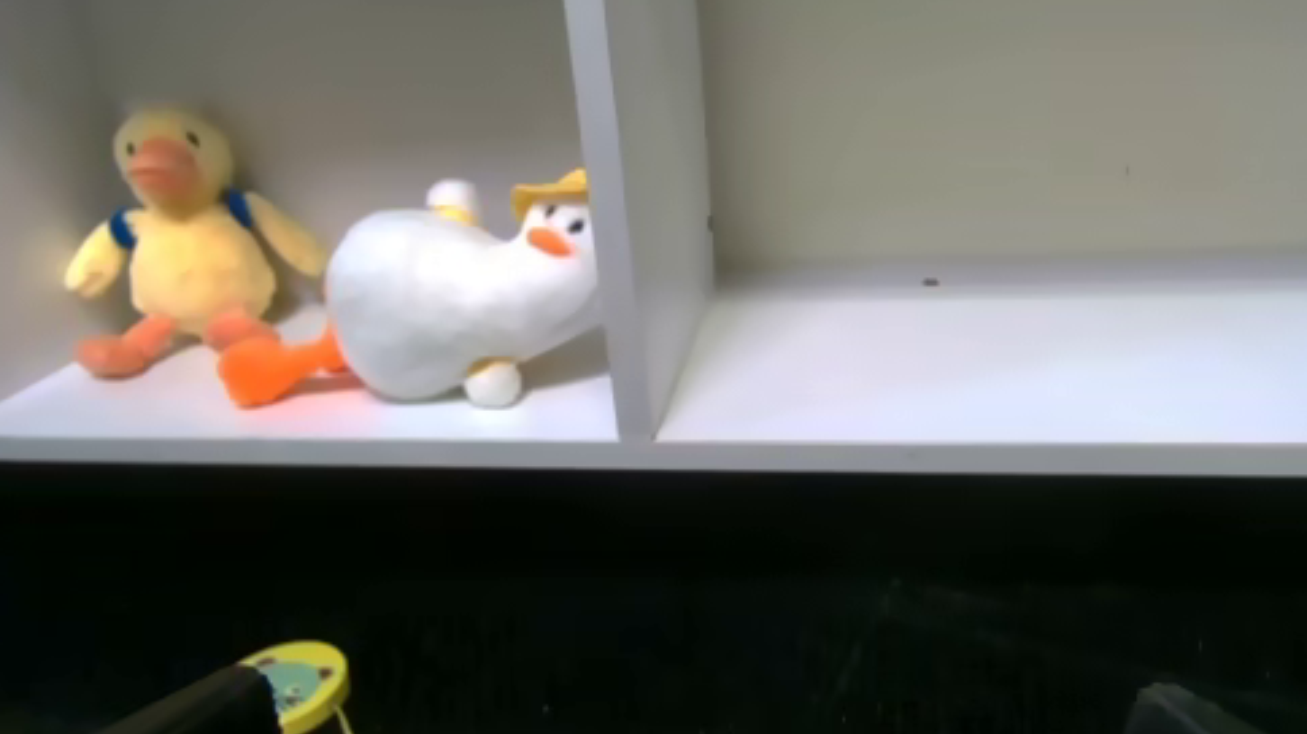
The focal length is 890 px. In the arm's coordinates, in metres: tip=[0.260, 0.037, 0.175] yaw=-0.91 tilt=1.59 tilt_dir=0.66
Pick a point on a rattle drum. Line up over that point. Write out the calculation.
Rattle drum: pixel (303, 689)
Going straight down, the gripper lands: below the picture
Error right in the picture ~ -0.167 m
Error up in the picture ~ 0.169 m
Picture right, in the arm's axes = (cos(yaw), sin(yaw)) = (cos(-0.91), sin(-0.91)) = (0.614, -0.790)
Picture up, in the arm's axes = (-sin(yaw), cos(yaw)) = (0.790, 0.614)
Move = error right * picture right + error up * picture up = -0.167 * (0.614, -0.790) + 0.169 * (0.790, 0.614) = (0.031, 0.236) m
Target = tip + move = (0.260, 0.037) + (0.031, 0.236) = (0.291, 0.273) m
Distance to move = sqrt(0.031**2 + 0.236**2) = 0.238 m
Lined up before moving (within 0.02 m)? 0.238 >= 0.02, so no
